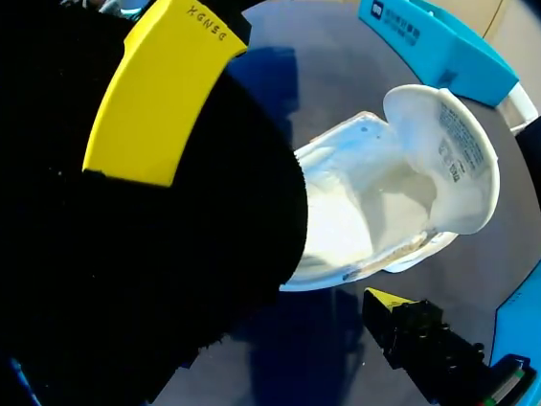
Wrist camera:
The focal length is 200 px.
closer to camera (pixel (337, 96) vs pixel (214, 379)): pixel (214, 379)
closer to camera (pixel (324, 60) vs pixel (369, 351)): pixel (369, 351)
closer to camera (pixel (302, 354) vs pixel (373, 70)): pixel (302, 354)
